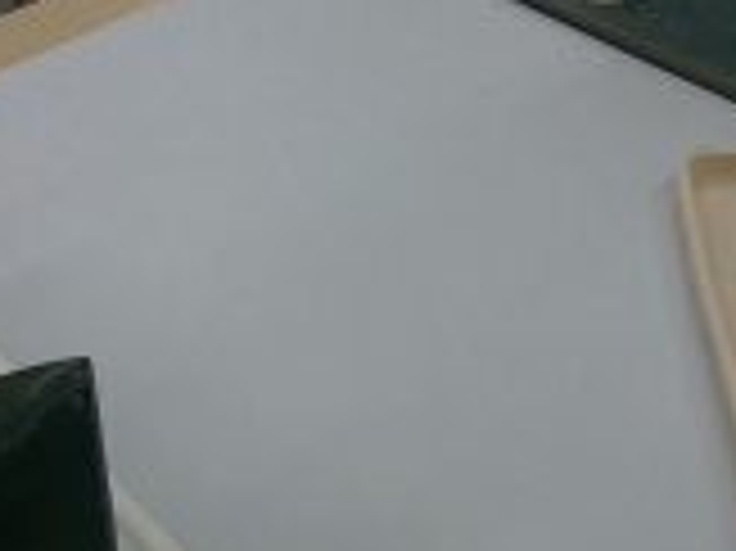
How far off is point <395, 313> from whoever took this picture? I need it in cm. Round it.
The depth is 28 centimeters.
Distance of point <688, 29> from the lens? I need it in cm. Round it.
Around 38 centimeters.
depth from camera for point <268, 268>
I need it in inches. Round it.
12 inches, roughly.
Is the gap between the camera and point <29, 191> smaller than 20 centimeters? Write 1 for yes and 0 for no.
0
